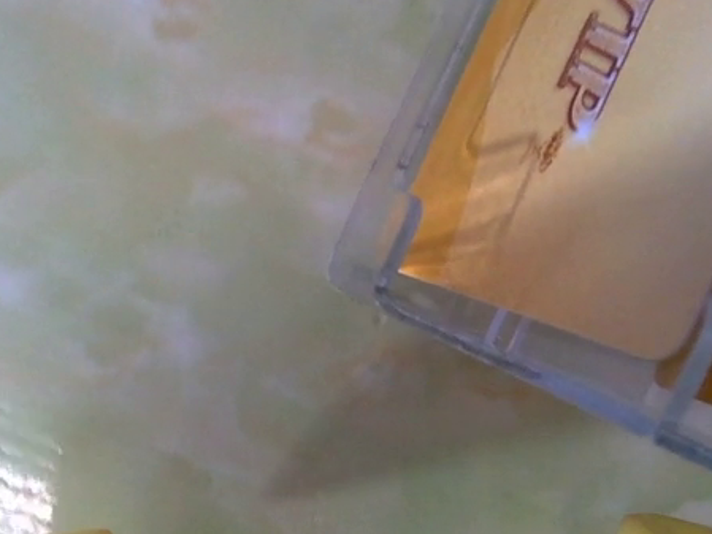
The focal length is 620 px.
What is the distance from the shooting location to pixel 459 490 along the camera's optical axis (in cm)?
10.3

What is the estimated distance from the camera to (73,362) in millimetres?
100

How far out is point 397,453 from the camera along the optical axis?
10.2 centimetres

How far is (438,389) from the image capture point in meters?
0.103

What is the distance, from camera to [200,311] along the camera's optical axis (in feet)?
0.331

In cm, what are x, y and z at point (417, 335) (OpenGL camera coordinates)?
(1.0, -1.1, -10.3)

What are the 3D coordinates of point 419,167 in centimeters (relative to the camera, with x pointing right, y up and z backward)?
(1.0, 1.6, -10.3)

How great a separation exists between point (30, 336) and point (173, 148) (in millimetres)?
38

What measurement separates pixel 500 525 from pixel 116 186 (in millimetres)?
86

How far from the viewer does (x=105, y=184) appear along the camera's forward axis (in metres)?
0.100

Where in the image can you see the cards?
(636,151)

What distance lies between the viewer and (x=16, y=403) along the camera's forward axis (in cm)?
9.9

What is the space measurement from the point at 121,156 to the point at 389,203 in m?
0.044

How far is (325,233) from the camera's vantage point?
0.102 meters

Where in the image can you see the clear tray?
[525,344]
